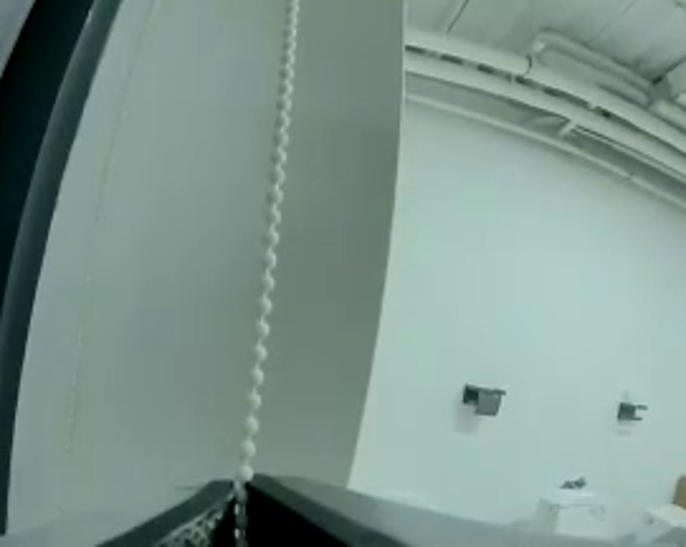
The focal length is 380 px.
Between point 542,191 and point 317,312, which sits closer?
point 317,312

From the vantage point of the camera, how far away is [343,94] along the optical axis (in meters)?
0.264

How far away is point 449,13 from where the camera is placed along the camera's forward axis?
5.873 ft

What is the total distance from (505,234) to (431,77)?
2.809ft

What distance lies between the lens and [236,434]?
219 mm

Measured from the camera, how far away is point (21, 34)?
181 mm

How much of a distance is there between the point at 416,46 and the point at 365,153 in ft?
5.289

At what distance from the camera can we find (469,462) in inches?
71.86

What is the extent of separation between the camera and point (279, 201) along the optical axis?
243 millimetres

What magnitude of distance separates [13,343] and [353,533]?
226 mm

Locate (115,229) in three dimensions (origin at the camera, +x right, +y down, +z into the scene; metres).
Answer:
(-0.145, -0.032, 0.217)

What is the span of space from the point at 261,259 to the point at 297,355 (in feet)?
0.210

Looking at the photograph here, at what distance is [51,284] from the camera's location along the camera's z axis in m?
0.200

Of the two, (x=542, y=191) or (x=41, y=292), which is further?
(x=542, y=191)

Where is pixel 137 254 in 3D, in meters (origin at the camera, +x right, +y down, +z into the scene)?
(-0.129, -0.014, 0.218)

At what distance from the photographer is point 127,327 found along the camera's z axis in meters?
0.210

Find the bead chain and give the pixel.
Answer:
(274, 188)

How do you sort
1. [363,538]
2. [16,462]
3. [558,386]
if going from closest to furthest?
[363,538]
[16,462]
[558,386]
